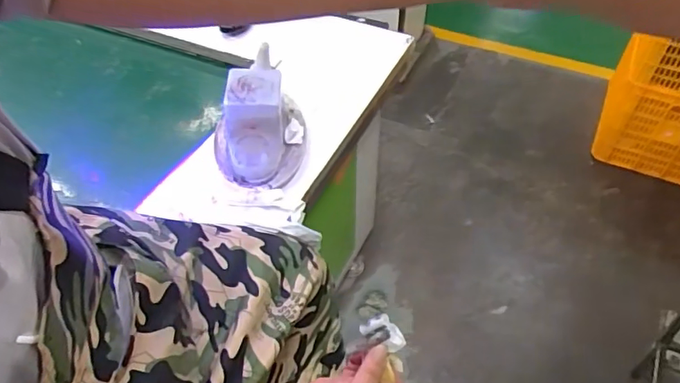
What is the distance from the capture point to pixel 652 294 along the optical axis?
1566mm

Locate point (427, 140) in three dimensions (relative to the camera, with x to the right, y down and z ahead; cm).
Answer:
(35.4, -20.6, 206.5)

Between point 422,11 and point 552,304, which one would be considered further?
point 422,11

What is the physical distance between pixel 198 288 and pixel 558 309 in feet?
4.192

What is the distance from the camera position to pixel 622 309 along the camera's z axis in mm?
1543

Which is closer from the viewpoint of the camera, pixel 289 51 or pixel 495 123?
pixel 289 51

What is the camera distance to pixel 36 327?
0.289 m

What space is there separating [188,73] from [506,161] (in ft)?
4.089

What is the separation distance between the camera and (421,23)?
2.367 metres

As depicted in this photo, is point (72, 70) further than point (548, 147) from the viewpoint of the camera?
No

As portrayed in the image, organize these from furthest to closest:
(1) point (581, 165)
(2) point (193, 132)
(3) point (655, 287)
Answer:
(1) point (581, 165) > (3) point (655, 287) > (2) point (193, 132)

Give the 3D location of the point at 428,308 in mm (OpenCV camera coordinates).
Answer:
(278, 367, 1605)

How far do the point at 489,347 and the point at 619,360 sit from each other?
353 mm

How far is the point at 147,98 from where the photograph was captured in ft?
3.937

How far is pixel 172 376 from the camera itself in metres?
0.527

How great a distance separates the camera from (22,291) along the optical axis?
281mm

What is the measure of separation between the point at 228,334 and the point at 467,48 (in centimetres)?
219.4

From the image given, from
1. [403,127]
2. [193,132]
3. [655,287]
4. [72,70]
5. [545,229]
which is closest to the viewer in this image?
[193,132]

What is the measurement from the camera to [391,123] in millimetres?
2172

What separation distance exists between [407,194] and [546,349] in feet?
2.315

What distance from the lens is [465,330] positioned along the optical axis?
1.543 meters

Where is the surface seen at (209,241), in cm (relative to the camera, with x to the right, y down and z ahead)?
(-17.8, 6.8, 69.3)

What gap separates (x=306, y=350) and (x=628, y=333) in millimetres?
1164
